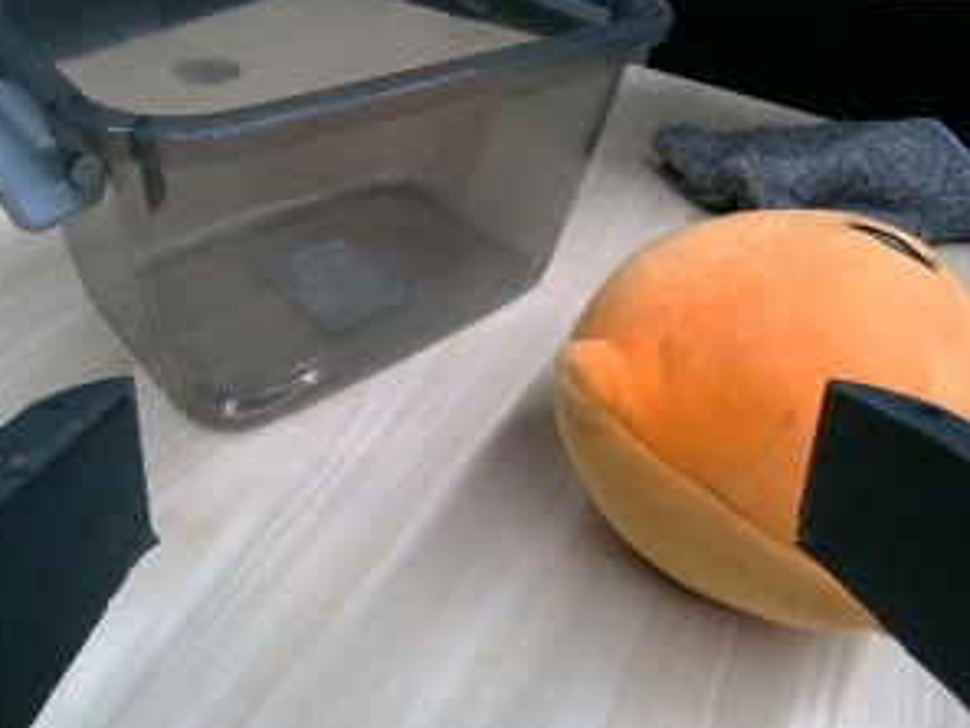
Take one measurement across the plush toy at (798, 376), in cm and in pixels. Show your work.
Real size ≈ 12.3 cm
Opposite edges: (656, 566), (906, 233)
Size in the image = sqrt((906 - 656)^2 + (566 - 233)^2) = 416 px
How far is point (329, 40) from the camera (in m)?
0.348
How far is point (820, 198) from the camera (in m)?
0.394
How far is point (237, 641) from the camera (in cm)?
20.7
